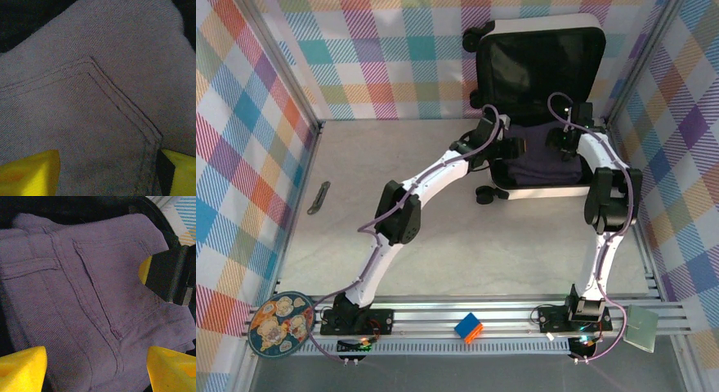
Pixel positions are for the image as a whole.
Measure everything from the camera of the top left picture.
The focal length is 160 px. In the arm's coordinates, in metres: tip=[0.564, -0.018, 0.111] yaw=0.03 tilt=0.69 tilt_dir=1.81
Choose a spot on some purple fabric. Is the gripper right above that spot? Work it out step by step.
Purple fabric: pixel (99, 100)
Where the gripper would land: (110, 156)
Error right in the picture ≈ -0.006 m
Error up in the picture ≈ 0.035 m
Picture right, in the arm's axes = (cos(yaw), sin(yaw)) = (cos(0.03), sin(0.03)) = (1.000, 0.030)
Picture up, in the arm's axes = (-sin(yaw), cos(yaw)) = (-0.030, 1.000)
Move = error right · picture right + error up · picture up = -0.006 · (1.000, 0.030) + 0.035 · (-0.030, 1.000) = (-0.007, 0.035) m
Target = tip + move = (0.564, -0.018) + (-0.007, 0.035) = (0.557, 0.017) m
Distance to move = √((-0.007)² + 0.035²) = 0.036 m
Lined up (within 0.02 m)? 0.036 ≥ 0.02, so no
